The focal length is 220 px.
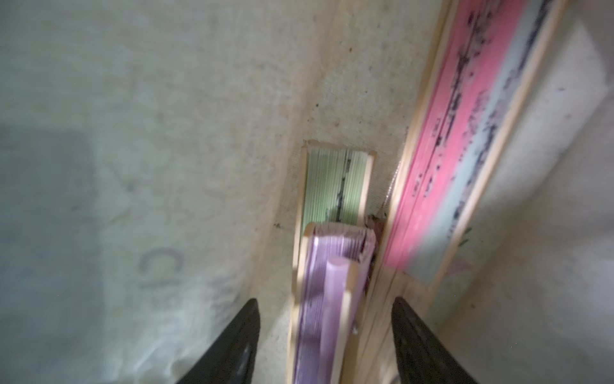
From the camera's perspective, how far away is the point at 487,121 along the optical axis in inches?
2.99

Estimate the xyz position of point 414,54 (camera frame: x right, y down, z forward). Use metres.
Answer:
(0.042, -0.053, 0.091)

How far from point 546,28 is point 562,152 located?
55 millimetres

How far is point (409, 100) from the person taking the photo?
95 mm

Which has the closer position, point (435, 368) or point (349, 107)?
point (435, 368)

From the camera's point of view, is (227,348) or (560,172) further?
(560,172)

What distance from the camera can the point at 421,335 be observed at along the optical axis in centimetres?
7.1

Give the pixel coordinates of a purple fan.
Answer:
(310,282)

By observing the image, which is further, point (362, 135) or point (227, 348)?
point (362, 135)

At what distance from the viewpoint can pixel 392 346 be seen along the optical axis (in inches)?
3.99

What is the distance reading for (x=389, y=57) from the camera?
92 mm

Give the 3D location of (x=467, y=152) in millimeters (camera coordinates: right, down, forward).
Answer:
(56, -12, 80)

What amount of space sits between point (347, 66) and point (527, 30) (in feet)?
0.196

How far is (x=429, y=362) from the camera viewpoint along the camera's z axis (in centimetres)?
6.4

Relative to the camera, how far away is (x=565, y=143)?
93 millimetres

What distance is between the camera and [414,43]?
9.1 cm

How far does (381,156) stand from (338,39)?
5.1 cm
